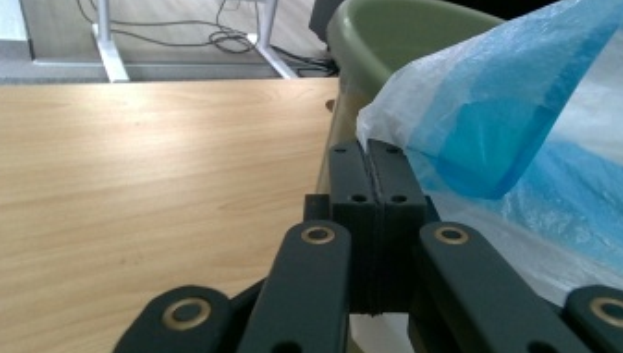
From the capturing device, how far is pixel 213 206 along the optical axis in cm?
34.2

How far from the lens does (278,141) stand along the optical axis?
0.440 metres

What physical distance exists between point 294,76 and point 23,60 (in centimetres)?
105.0

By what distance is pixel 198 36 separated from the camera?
6.737 ft

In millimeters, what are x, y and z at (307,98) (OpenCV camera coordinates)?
(-4, -102, 535)

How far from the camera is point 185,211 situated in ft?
1.080

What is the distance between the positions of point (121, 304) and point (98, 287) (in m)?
0.019

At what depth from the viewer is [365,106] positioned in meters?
0.132

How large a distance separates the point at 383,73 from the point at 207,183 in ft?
0.892

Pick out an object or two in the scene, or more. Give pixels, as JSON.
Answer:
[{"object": "bag", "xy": [540, 141]}]

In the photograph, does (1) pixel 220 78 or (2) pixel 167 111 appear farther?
(1) pixel 220 78

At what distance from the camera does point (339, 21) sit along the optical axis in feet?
0.535

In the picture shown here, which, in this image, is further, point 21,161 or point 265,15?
point 265,15

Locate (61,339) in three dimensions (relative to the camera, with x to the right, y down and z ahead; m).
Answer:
(-0.140, 0.092, 0.232)

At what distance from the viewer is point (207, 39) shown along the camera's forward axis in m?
2.045

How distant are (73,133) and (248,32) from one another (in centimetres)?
203.6

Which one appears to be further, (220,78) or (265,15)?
(265,15)

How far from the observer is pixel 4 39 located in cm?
143.8
